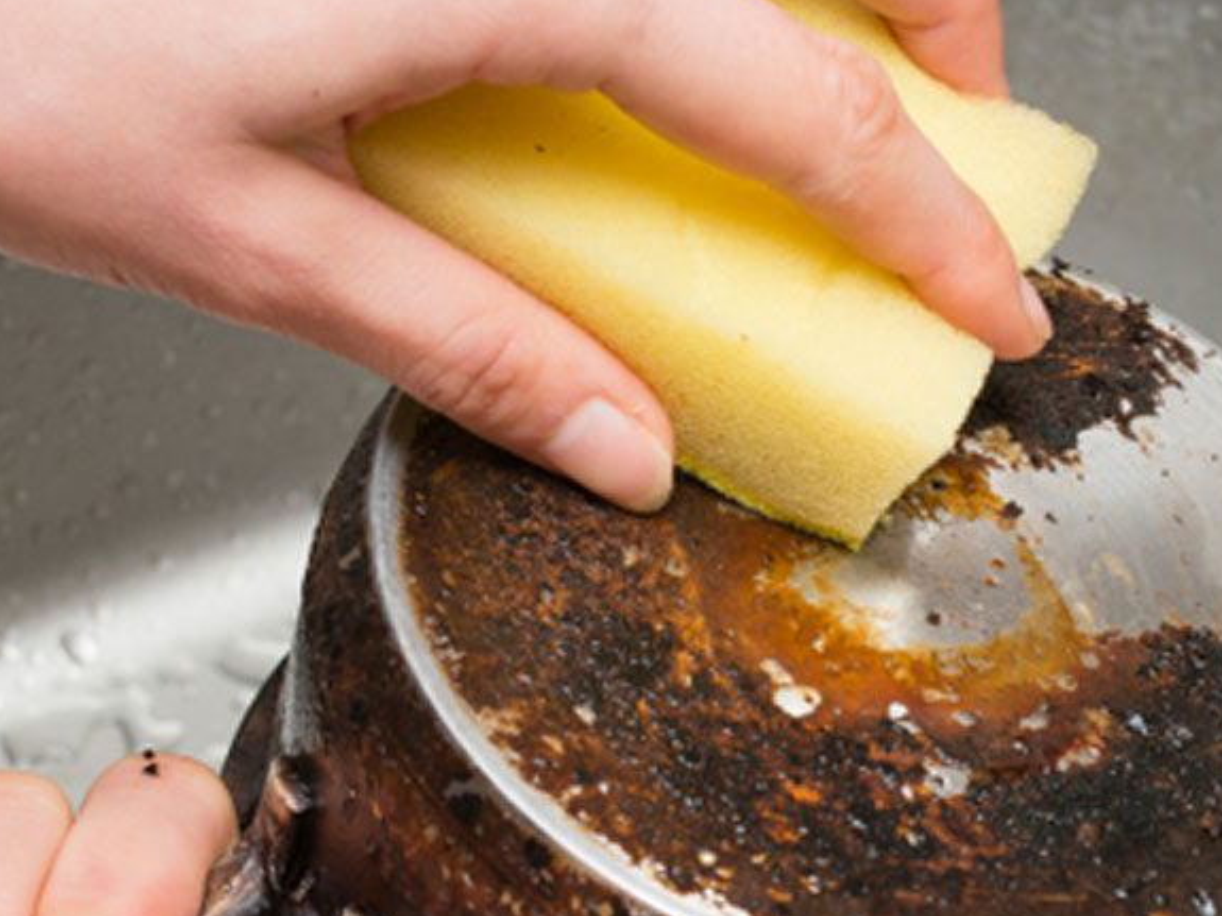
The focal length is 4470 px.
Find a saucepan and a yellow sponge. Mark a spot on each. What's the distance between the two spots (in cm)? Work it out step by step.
Saucepan: at (806, 883), depth ≈ 54.4 cm
Yellow sponge: at (734, 253), depth ≈ 57.5 cm
Difference across the image ≈ 8.0 cm
Depth difference = 57.5 − 54.4 = 3.1 cm
Distance = √(difference across the image² + depth difference²) = √(8.0² + 3.1²) = 8.6 cm
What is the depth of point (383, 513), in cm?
58.3
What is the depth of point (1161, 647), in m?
0.576
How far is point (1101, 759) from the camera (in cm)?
56.4
